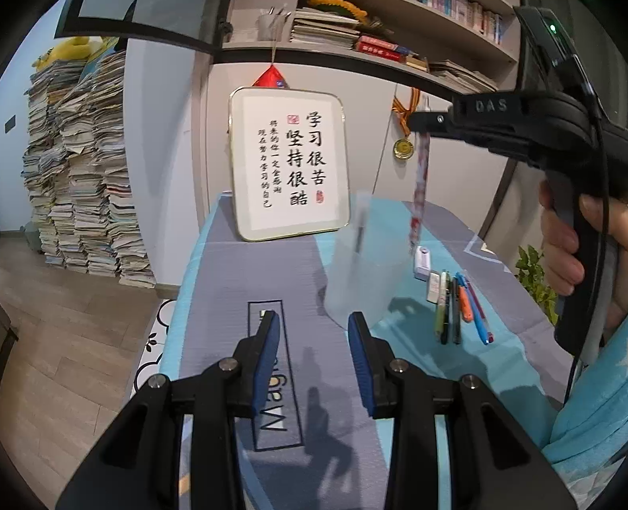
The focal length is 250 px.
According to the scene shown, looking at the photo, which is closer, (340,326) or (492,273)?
(340,326)

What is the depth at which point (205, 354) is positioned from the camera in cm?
20.1

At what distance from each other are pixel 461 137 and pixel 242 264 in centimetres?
28.4

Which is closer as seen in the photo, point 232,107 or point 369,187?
point 232,107

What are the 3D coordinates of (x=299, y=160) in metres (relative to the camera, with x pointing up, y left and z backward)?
(0.145, 0.022, -0.358)

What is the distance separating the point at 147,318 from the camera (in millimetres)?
765

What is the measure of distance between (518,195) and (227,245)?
106.2 cm

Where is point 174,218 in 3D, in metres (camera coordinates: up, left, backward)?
(0.114, 0.433, -0.666)

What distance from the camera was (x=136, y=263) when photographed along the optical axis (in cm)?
83.6

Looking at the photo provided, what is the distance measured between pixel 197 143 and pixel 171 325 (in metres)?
0.56

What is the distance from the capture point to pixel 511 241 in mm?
779

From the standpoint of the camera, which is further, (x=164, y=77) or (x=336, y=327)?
(x=164, y=77)

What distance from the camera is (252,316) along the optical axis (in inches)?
9.74

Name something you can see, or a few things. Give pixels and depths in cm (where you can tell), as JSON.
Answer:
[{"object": "framed calligraphy board", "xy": [290, 168], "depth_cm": 35.3}, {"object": "green plant", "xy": [535, 276]}, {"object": "frosted translucent pen cup", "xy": [365, 268], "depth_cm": 20.2}, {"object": "medal", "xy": [403, 146], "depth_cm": 64.4}]

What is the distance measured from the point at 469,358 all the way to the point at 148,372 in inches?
33.76

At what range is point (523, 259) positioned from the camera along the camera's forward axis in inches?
21.21

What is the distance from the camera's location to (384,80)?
0.54 meters

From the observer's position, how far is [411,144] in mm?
635
